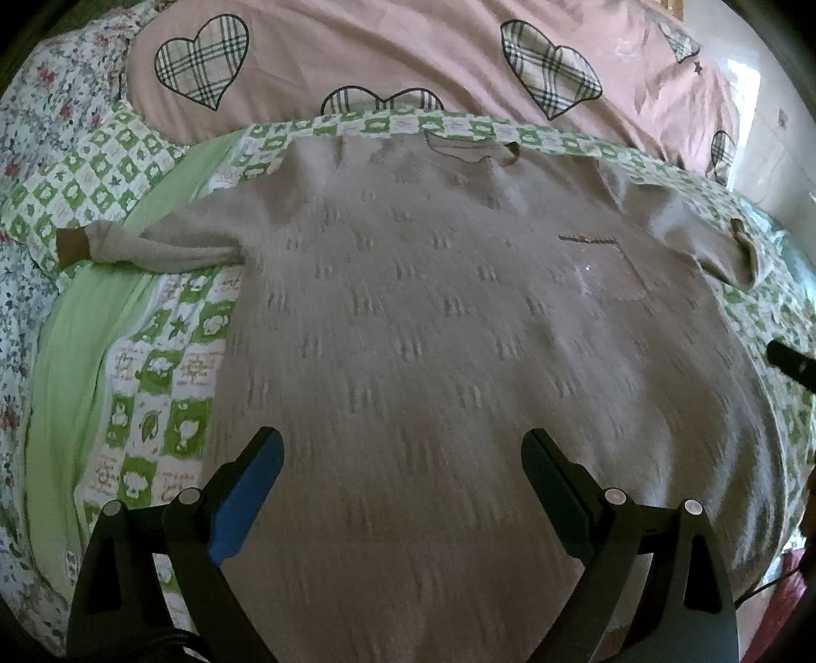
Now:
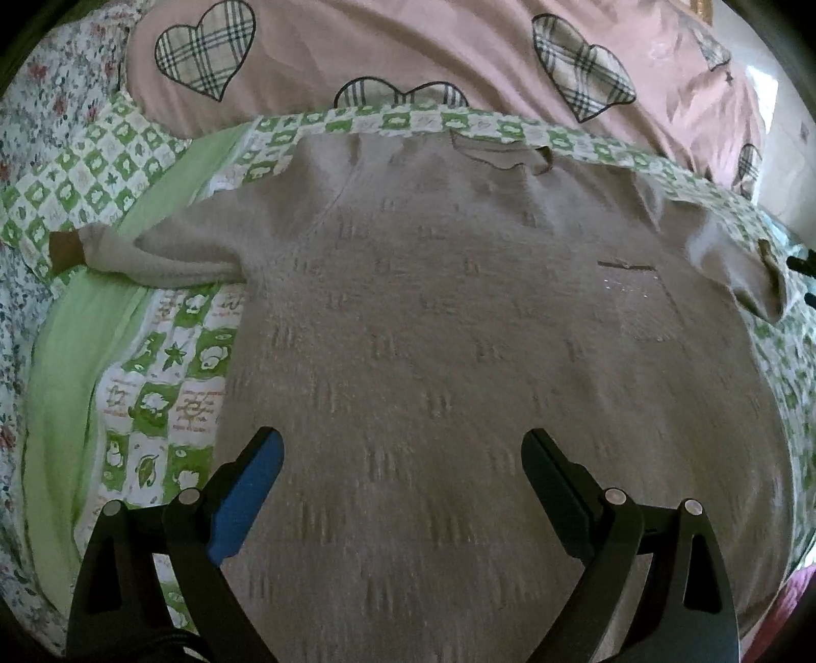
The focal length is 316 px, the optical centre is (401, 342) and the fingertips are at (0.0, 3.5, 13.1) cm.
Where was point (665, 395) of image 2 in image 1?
[629, 347]
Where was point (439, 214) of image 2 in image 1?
[412, 201]
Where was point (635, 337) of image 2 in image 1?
[595, 297]
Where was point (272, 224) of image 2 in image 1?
[267, 213]
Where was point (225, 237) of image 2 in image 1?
[225, 225]
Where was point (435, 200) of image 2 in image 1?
[410, 190]
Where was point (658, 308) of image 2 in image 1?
[620, 274]
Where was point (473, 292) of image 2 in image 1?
[442, 261]
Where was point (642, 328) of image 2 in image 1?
[603, 290]
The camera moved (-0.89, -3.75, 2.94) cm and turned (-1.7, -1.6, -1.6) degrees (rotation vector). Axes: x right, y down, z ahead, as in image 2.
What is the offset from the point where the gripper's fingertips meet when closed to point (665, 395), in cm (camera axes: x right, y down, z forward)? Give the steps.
Same point in image 1: (629, 347)
Lens distortion: too large to triangulate
Depth ≈ 17.4 cm
Right of the camera ≈ 19.9 cm
Down from the camera ≈ 4.0 cm
From the fingertips = (right, down, depth) - fingertips = (19.9, 4.0, 17.4) - (0.0, 3.5, 13.1) = (19.9, 0.5, 4.3) cm
If I closed now, would that point be between the fingertips? no
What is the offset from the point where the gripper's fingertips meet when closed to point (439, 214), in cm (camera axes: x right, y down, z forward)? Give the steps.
Same point in image 1: (412, 201)
Lens distortion: too large to triangulate
Depth ≈ 26.1 cm
Right of the camera ≈ 3.3 cm
Down from the camera ≈ -11.3 cm
From the fingertips = (right, down, depth) - fingertips = (3.3, -11.3, 26.1) - (0.0, 3.5, 13.1) = (3.3, -14.8, 13.0) cm
If I closed now, would that point be between the fingertips? no
